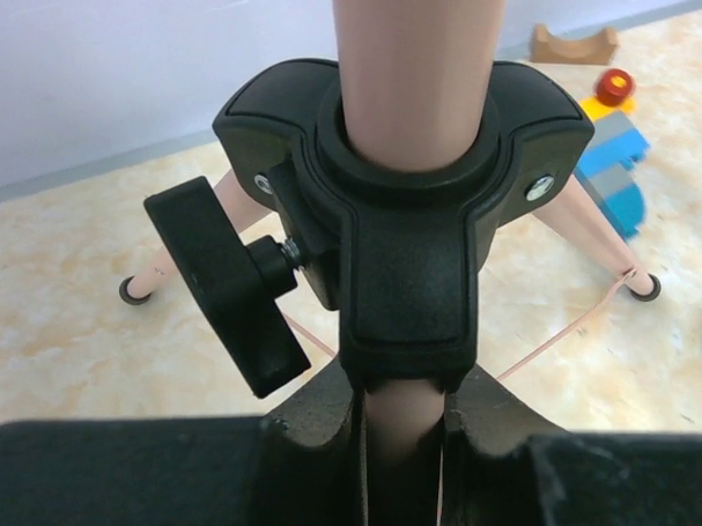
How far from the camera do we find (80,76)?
0.391 m

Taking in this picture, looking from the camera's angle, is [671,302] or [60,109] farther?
[60,109]

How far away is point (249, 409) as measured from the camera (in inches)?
12.79

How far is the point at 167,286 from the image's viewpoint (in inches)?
14.70

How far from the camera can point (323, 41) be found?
1.417 ft

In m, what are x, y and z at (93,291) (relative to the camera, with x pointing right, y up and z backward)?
(-0.182, -0.021, -0.376)

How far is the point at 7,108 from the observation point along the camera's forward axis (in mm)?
394

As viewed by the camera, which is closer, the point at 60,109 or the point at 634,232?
the point at 634,232

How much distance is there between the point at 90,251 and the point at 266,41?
0.213m

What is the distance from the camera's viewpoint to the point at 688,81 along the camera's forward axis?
1.441 ft

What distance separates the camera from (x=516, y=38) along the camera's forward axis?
0.477 meters

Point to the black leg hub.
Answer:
[406,221]

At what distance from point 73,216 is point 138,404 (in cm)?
16.7

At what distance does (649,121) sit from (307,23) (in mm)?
309

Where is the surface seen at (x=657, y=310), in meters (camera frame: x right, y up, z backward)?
(0.219, -0.034, -0.333)

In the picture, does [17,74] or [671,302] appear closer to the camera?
[671,302]

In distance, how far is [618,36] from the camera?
473 mm

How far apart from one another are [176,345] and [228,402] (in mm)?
57
